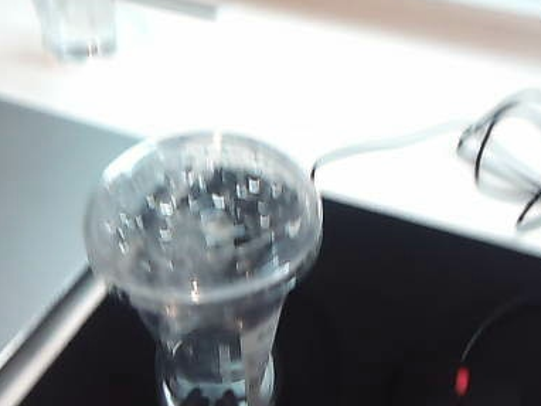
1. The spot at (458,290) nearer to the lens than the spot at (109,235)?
No
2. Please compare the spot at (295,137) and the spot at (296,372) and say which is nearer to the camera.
The spot at (296,372)
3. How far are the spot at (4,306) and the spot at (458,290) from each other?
25.5 cm
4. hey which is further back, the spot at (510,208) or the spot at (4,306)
The spot at (510,208)
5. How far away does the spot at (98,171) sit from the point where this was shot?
43.7 cm
